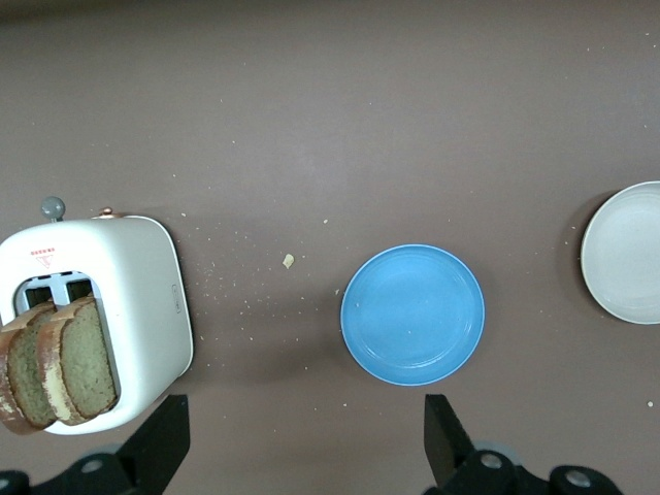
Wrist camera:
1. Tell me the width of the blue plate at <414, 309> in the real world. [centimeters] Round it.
I'd say 20 cm.
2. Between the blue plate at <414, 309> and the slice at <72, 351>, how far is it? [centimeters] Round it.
Approximately 41 cm.
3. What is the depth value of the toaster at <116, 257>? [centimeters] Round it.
Maybe 41 cm.
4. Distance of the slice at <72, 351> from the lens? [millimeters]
Somewhere near 354 mm.
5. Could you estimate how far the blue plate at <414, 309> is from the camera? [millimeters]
Maybe 566 mm.
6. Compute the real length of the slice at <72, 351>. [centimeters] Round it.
Approximately 10 cm.
